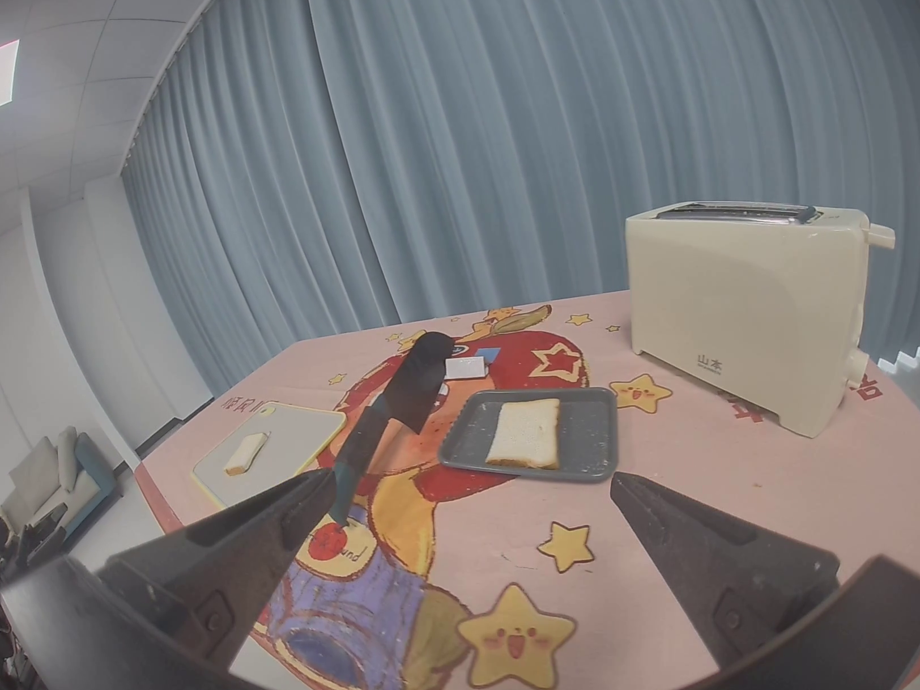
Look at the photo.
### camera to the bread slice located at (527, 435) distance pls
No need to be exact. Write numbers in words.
ten inches

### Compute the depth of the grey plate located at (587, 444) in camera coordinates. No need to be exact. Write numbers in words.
nine inches

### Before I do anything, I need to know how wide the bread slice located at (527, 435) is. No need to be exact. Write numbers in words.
two inches

